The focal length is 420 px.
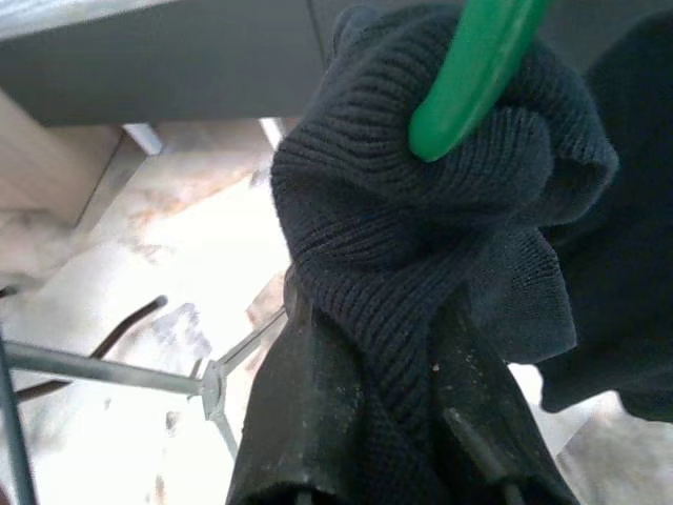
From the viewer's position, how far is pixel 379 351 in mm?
60

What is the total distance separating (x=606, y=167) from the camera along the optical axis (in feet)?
0.216

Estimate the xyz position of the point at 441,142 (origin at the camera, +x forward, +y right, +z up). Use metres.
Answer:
(0.058, 0.015, 0.016)

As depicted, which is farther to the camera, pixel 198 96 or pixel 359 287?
pixel 198 96

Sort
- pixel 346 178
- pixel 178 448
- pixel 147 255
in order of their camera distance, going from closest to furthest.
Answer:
pixel 346 178 → pixel 178 448 → pixel 147 255

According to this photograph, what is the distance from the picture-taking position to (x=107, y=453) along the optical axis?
83.7cm

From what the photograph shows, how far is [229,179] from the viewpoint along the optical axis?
109.5 centimetres

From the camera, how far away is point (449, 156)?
0.059m

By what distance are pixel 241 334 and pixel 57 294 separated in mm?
522

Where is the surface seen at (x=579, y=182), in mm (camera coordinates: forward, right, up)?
(69, 41, 12)

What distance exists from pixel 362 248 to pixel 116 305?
3.495ft

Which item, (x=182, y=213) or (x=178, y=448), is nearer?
(x=178, y=448)

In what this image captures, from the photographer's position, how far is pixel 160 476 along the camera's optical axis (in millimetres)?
796

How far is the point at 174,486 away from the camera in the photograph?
782mm

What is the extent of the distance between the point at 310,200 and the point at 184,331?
3.046 ft

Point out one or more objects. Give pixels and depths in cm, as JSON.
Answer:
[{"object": "green hook", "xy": [473, 75], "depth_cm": 5.8}]

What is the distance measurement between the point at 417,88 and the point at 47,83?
1.077 metres

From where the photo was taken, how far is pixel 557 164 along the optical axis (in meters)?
0.066
